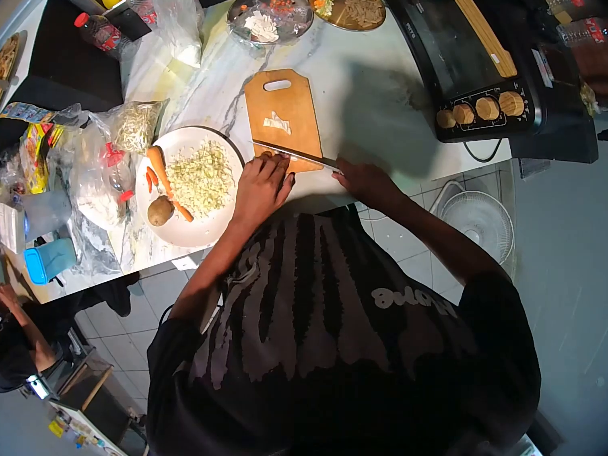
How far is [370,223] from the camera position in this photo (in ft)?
4.98

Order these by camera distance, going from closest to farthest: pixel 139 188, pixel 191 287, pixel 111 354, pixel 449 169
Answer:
pixel 191 287 < pixel 139 188 < pixel 449 169 < pixel 111 354

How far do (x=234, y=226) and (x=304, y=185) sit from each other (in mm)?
168

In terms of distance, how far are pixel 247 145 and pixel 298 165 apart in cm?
11.3

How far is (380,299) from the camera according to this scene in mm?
228

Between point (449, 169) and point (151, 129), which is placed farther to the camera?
point (449, 169)

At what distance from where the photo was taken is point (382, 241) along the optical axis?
1545 millimetres

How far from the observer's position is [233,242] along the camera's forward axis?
17.52 inches

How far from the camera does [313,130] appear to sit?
1.586 ft

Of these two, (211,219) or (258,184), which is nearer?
(258,184)

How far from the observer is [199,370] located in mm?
193

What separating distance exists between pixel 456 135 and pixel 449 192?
4.070 ft

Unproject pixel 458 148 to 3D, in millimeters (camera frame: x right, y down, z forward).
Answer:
(411, -212, 541)

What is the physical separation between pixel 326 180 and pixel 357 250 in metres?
0.22

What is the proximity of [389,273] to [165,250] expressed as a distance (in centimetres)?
48.8

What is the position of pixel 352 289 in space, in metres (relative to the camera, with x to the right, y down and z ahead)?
(0.051, 0.064, 0.250)

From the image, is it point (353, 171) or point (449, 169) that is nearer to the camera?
point (353, 171)

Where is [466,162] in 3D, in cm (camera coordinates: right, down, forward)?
(44.2, -18.1, 55.2)

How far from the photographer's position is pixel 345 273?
0.918 ft

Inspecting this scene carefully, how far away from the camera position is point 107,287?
41.54 inches

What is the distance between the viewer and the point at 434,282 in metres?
1.64

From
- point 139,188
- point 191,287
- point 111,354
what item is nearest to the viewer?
point 191,287

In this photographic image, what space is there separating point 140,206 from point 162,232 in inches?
3.31
